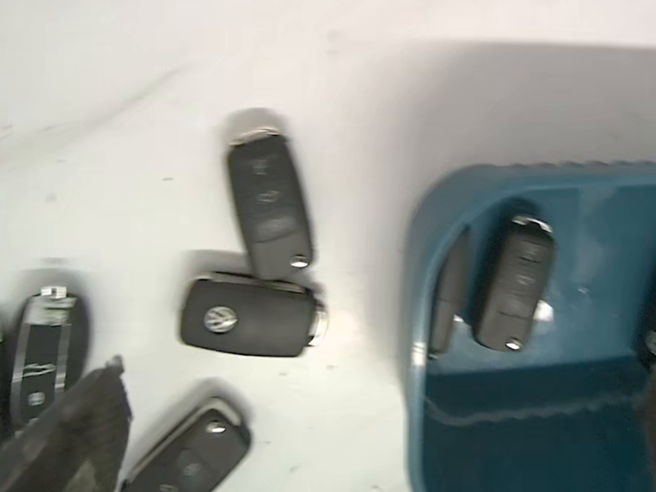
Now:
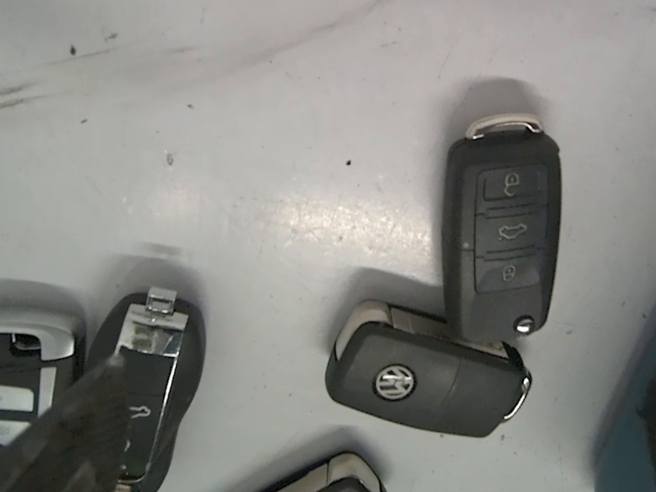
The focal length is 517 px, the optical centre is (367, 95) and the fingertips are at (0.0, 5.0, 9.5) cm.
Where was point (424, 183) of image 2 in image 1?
[217, 183]
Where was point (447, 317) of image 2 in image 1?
[254, 273]
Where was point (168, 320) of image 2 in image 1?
[60, 303]
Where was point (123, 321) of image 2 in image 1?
[28, 308]
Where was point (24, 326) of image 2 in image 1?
out of view
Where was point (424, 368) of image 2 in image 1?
[239, 304]
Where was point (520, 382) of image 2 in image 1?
[314, 306]
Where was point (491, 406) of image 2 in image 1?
[296, 327]
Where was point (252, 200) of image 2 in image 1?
[108, 216]
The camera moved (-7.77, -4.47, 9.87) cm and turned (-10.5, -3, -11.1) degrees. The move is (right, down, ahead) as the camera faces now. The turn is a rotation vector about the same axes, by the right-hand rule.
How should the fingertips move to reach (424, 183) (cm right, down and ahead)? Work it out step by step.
Same point in image 1: (217, 183)
Lens distortion: small
Without the rotation = (217, 183) rotated by (10.5, 3, 11.1) degrees = (242, 60)
Parallax in x = 242 - 424 = -182 px
Pixels from centre = 242 - 367 = -125 px
Depth = (focal length * move right - pixels from centre * move ahead) / parallax = (517 * (-7.77) - (-125) * 9.87) / (-182) = (-4017.09 - (-1233.75)) / (-182) = -2783.34 / (-182) = 15.3 cm
Right of the camera = (x - centre x) * depth / focal length = (424 - 367) * 15.3 / 517 = 1.7 cm
Down from the camera = (y - centre y) * depth / focal length = (183 - 95) * 15.3 / 517 = 2.6 cm
From the fingertips = (right, down, depth) - fingertips = (1.7, 2.6, 15.3) - (0.0, 5.0, 9.5) = (1.7, -2.4, 5.8) cm
Between the fingers? no
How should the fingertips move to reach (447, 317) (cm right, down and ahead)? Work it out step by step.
Same point in image 1: (254, 273)
Lens distortion: small
Without the rotation = (254, 273) rotated by (10.5, 3, 11.1) degrees = (264, 151)
Parallax in x = 264 - 447 = -183 px
Pixels from centre = 264 - 367 = -103 px
Depth = (focal length * move right - pixels from centre * move ahead) / parallax = (517 * (-7.77) - (-103) * 9.87) / (-183) = (-4017.09 - (-1016.61)) / (-183) = -3000.48 / (-183) = 16.4 cm
Right of the camera ≈ 2.5 cm
Down from the camera ≈ 6.6 cm
From the fingertips = (right, down, depth) - fingertips = (2.5, 6.6, 16.4) - (0.0, 5.0, 9.5) = (2.5, 1.6, 6.9) cm
Between the fingers? no
